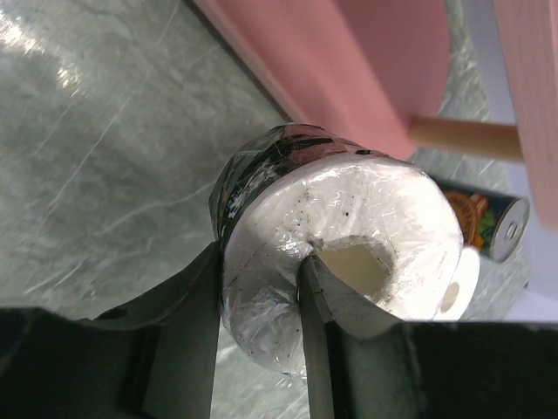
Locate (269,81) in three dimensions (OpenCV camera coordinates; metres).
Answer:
(-0.006, -0.091, 0.240)

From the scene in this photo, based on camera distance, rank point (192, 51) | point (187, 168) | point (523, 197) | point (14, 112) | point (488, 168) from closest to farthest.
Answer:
point (14, 112)
point (192, 51)
point (187, 168)
point (523, 197)
point (488, 168)

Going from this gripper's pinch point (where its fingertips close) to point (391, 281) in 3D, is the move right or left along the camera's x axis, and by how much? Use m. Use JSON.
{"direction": "right", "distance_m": 0.054}

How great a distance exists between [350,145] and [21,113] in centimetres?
17.9

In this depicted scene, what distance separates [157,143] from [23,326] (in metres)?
0.213

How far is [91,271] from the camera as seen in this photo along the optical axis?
233 millimetres

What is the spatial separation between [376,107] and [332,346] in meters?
0.276

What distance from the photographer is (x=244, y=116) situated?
0.863 ft

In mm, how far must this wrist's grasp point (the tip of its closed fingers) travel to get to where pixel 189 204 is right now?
128

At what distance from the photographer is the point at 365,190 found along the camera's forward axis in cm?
12.7

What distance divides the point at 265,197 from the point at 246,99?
0.158m

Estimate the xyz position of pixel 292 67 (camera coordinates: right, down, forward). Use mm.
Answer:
(10, -102, 241)

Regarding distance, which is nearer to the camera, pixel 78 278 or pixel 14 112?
pixel 14 112

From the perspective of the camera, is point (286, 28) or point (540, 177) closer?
point (540, 177)

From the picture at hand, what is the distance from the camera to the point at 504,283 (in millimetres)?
732

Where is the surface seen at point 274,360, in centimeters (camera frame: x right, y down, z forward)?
(-0.2, 6.2, 14.2)

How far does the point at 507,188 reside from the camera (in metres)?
0.587

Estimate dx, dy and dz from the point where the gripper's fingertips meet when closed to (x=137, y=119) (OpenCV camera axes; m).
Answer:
(-0.085, -0.078, 0.071)

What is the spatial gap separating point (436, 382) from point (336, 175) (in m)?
0.097

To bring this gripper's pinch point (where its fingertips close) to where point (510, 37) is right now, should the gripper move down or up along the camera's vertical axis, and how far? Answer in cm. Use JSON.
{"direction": "up", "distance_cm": 7.1}

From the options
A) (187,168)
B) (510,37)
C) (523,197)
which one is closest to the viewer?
(510,37)

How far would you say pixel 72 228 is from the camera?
0.717 feet

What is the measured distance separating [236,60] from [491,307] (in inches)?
29.96

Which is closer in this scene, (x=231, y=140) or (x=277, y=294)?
(x=277, y=294)

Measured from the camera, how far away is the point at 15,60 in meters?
0.178

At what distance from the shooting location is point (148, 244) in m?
0.251

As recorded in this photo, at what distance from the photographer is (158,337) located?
0.208 ft
